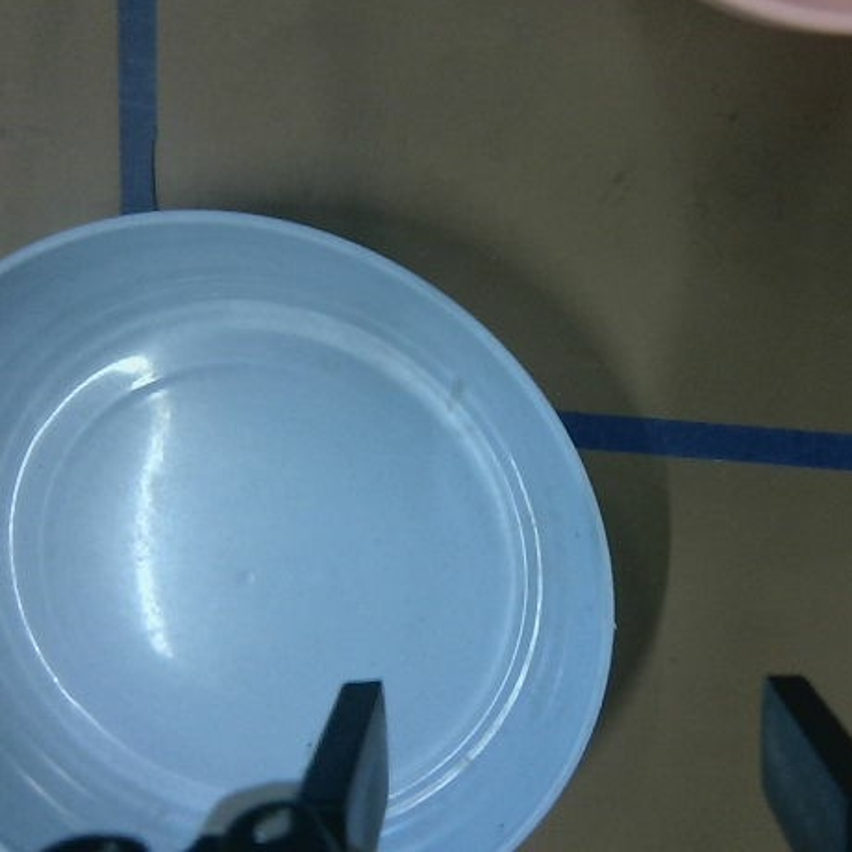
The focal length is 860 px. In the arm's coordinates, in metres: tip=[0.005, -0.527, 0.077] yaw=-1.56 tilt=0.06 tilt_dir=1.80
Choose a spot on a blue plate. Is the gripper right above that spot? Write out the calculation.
Blue plate: pixel (226, 539)
Where the gripper would land: (567, 597)
Offset right in the picture ~ -0.094 m
Offset up in the picture ~ 0.014 m
Picture right, in the arm's axes = (cos(yaw), sin(yaw)) = (cos(-1.56), sin(-1.56)) = (0.011, -1.000)
Picture up, in the arm's axes = (-sin(yaw), cos(yaw)) = (1.000, 0.011)
Move = offset right * picture right + offset up * picture up = -0.094 * (0.011, -1.000) + 0.014 * (1.000, 0.011) = (0.013, 0.094) m
Goal = tip + move = (0.005, -0.527) + (0.013, 0.094) = (0.018, -0.433) m
Length of the move = sqrt(0.013**2 + 0.094**2) = 0.095 m
Lined up (within 0.02 m)? 0.095 >= 0.02, so no
